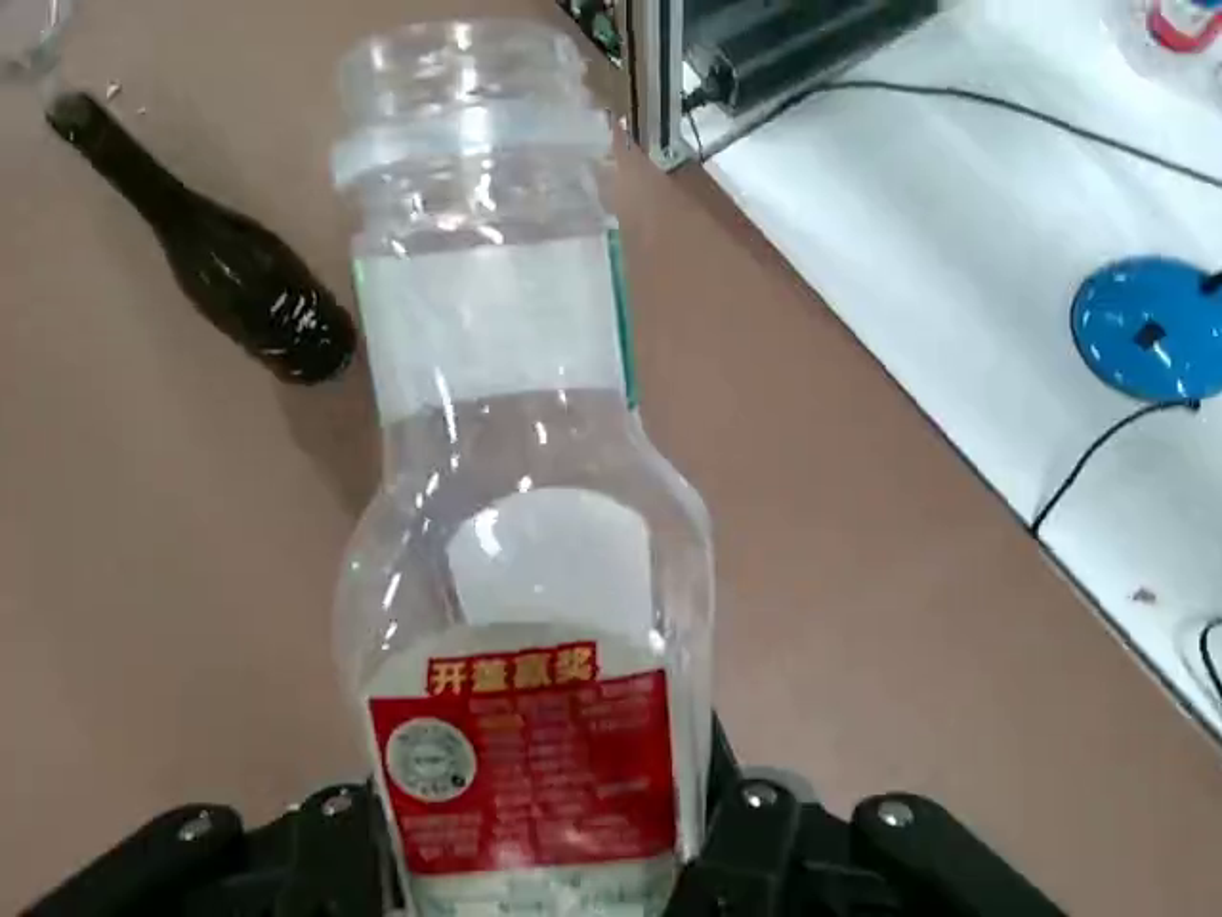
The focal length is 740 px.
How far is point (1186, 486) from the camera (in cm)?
58.7
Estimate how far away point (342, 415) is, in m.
0.655
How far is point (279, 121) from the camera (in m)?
0.752
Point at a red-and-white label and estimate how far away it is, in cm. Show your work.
Location: (527, 763)
Endpoints: (382, 770), (669, 746)
Span in pixels = √((669 − 382)² + (770 − 746)²) = 288 px
Actual span ≈ 4.0 cm
Depth = focal length × actual span / span in pixels = 740 × 4.0 / 288 = 10.3 cm
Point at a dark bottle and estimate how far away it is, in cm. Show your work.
Location: (252, 287)
Endpoints: (61, 96), (337, 373)
Span in pixels = √((337 − 61)² + (373 − 96)²) = 391 px
Actual span ≈ 28.1 cm
Depth = focal length × actual span / span in pixels = 740 × 28.1 / 391 = 53.2 cm
